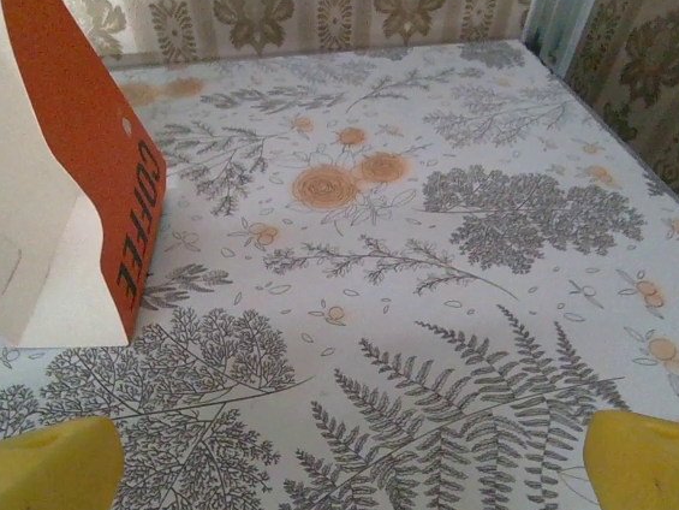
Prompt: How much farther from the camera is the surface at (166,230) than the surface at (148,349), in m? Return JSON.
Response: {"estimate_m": 0.049}

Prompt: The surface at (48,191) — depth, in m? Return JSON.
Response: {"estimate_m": 0.255}

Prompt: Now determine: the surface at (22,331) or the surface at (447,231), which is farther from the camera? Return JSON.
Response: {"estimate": "surface at (447,231)"}

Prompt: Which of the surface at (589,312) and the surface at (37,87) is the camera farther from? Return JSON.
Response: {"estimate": "surface at (589,312)"}

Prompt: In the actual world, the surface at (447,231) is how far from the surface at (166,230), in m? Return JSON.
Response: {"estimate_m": 0.159}

